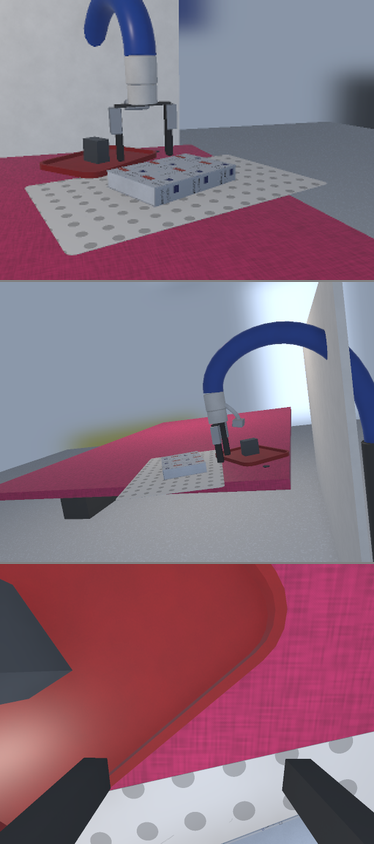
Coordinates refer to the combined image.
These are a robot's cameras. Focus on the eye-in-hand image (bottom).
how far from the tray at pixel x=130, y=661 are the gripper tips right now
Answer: 7.7 centimeters
